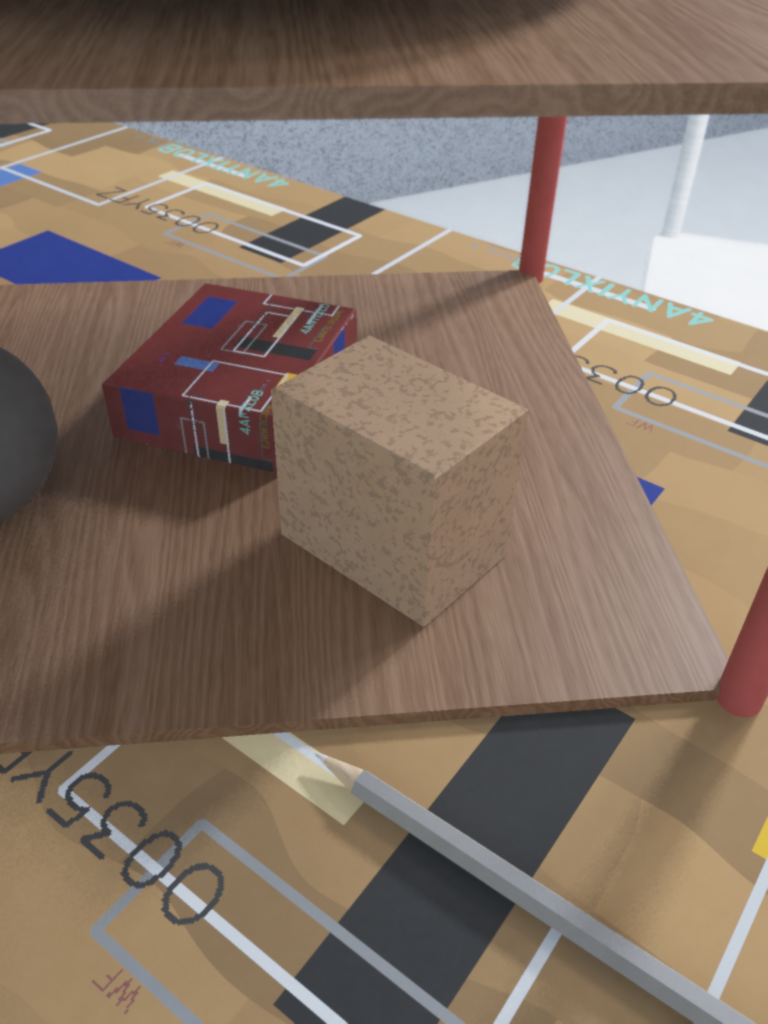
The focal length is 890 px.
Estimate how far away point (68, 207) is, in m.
0.542
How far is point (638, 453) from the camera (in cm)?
36.5
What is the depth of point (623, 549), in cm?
31.4
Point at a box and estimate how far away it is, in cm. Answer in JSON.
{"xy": [397, 473], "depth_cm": 25.3}
